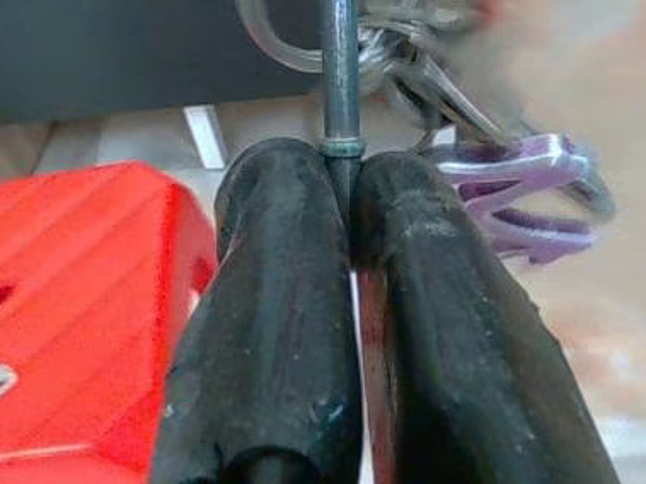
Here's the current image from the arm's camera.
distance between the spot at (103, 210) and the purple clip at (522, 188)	469 mm.
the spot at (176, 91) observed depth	950 mm.
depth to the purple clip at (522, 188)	122 mm.
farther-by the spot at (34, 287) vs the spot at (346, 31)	402 mm.
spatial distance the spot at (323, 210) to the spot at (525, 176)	62 mm.
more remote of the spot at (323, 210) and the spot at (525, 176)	The spot at (525, 176).
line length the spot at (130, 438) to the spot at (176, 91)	634 mm.
